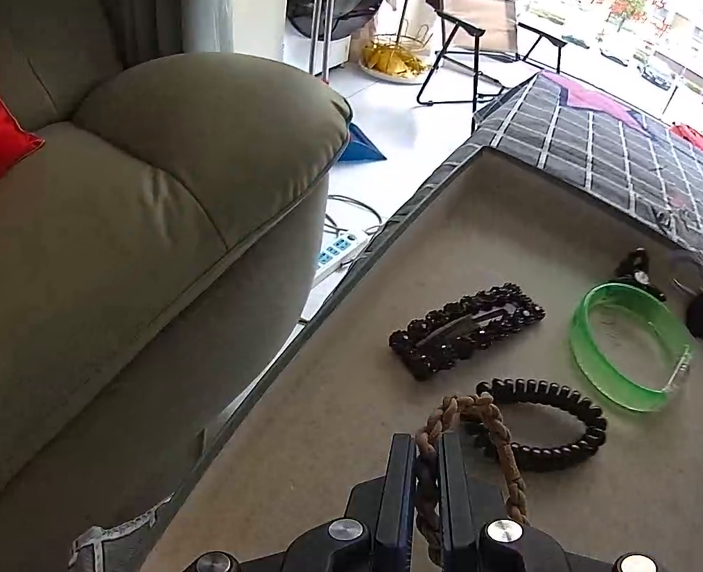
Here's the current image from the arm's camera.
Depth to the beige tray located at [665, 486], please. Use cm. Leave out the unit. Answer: 14.0
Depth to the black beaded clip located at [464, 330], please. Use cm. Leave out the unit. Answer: 18.6
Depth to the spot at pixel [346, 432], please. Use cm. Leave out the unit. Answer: 15.8
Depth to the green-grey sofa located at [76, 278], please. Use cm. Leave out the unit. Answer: 33.4
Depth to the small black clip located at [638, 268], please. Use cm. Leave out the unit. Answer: 21.3
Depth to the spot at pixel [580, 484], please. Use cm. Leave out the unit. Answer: 14.3
